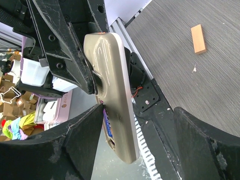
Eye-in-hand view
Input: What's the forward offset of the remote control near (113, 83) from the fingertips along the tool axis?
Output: 5 mm
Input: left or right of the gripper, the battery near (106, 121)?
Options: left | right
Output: left
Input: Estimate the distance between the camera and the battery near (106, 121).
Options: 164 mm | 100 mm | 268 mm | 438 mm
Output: 164 mm
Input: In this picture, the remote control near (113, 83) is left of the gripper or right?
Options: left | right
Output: left
